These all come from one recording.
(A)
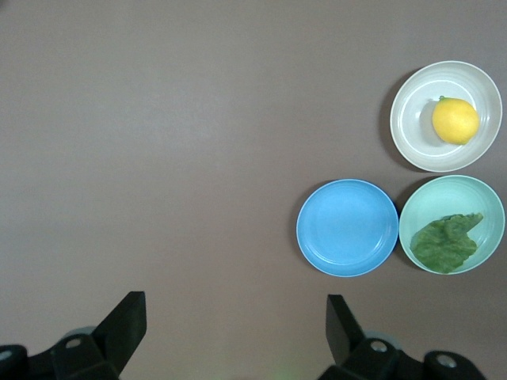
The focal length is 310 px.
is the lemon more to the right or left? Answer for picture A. Right
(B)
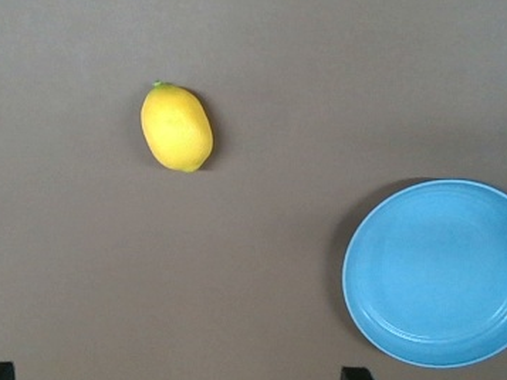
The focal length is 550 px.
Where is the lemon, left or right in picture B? Left
